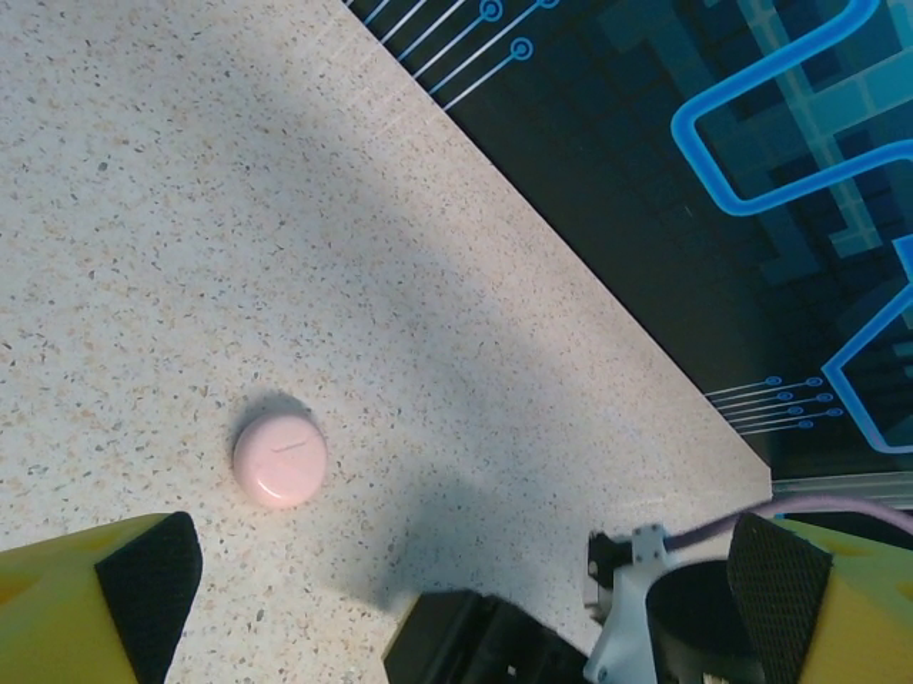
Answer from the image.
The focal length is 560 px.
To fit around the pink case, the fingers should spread 46mm.
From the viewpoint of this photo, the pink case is 277mm away.
